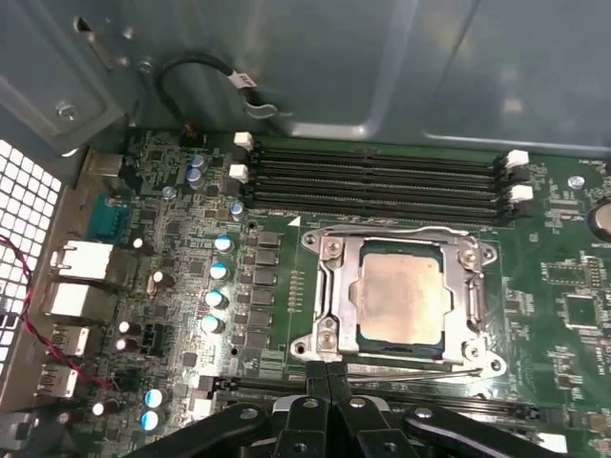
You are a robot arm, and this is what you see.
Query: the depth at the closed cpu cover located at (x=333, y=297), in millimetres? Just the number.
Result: 187
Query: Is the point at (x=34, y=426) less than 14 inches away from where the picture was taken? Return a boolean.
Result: true
